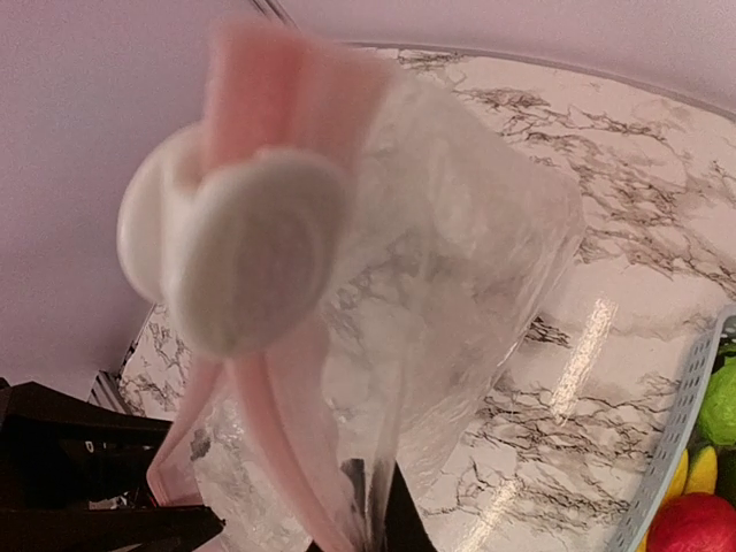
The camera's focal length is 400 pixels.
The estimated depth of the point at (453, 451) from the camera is 330 mm.
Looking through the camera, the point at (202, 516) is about 108 mm away.
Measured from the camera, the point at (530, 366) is 326 mm away.
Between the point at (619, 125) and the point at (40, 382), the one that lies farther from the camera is the point at (40, 382).
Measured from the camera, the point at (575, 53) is 399 mm away.
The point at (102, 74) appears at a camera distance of 455 mm.
